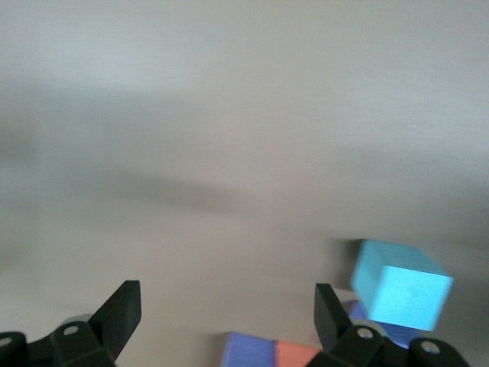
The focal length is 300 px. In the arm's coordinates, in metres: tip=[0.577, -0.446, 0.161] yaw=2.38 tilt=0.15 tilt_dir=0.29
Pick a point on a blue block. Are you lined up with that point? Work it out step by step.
Blue block: at (247, 351)
Where the gripper would land: (248, 210)
Offset right in the image ~ -0.003 m
Offset up in the image ~ -0.166 m
Image right, in the arm's axes = (cos(yaw), sin(yaw)) = (cos(2.38), sin(2.38)) = (-0.724, 0.690)
Image up, in the arm's axes = (-sin(yaw), cos(yaw)) = (-0.690, -0.724)
Move = offset right * image right + offset up * image up = -0.003 * (-0.724, 0.690) + (-0.166) * (-0.690, -0.724) = (0.117, 0.118) m
Target = tip + move = (0.577, -0.446) + (0.117, 0.118) = (0.694, -0.328) m
Distance to move = sqrt(0.117**2 + 0.118**2) = 0.166 m
Lined up (within 0.02 m)? 0.166 >= 0.02, so no
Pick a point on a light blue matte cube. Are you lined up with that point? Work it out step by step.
Light blue matte cube: at (401, 286)
Where the gripper would land: (248, 210)
Offset right in the image ~ 0.140 m
Offset up in the image ~ -0.048 m
Image right, in the arm's axes = (cos(yaw), sin(yaw)) = (cos(2.38), sin(2.38)) = (-0.724, 0.690)
Image up, in the arm's axes = (-sin(yaw), cos(yaw)) = (-0.690, -0.724)
Move = offset right * image right + offset up * image up = 0.140 * (-0.724, 0.690) + (-0.048) * (-0.690, -0.724) = (-0.068, 0.131) m
Target = tip + move = (0.577, -0.446) + (-0.068, 0.131) = (0.509, -0.315) m
Distance to move = sqrt((-0.068)**2 + 0.131**2) = 0.148 m
Lined up (within 0.02 m)? 0.148 >= 0.02, so no
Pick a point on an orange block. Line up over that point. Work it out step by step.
Orange block: at (291, 355)
Where the gripper would land: (248, 210)
Offset right in the image ~ 0.049 m
Offset up in the image ~ -0.174 m
Image right, in the arm's axes = (cos(yaw), sin(yaw)) = (cos(2.38), sin(2.38)) = (-0.724, 0.690)
Image up, in the arm's axes = (-sin(yaw), cos(yaw)) = (-0.690, -0.724)
Move = offset right * image right + offset up * image up = 0.049 * (-0.724, 0.690) + (-0.174) * (-0.690, -0.724) = (0.085, 0.160) m
Target = tip + move = (0.577, -0.446) + (0.085, 0.160) = (0.662, -0.286) m
Distance to move = sqrt(0.085**2 + 0.160**2) = 0.181 m
Lined up before moving (within 0.02 m)? 0.181 >= 0.02, so no
